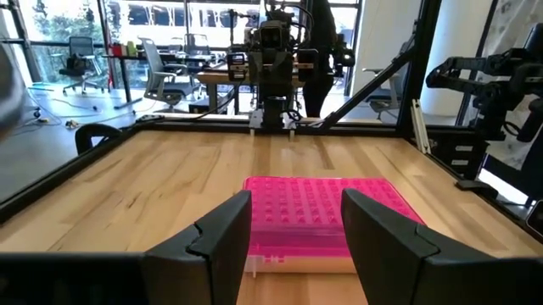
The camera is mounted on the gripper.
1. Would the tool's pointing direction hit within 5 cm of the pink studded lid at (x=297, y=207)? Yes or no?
No.
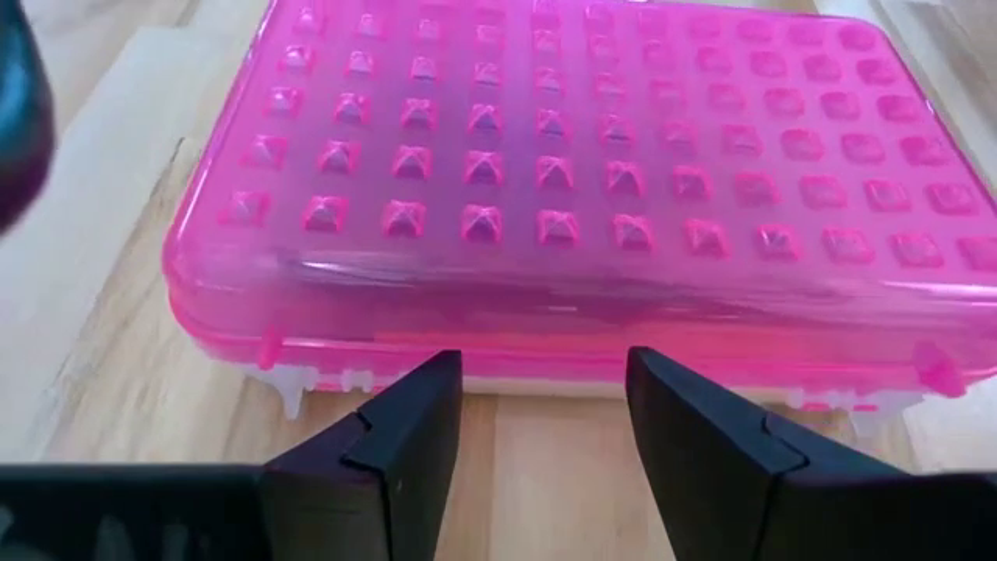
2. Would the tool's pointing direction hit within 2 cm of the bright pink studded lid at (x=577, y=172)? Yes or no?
No.
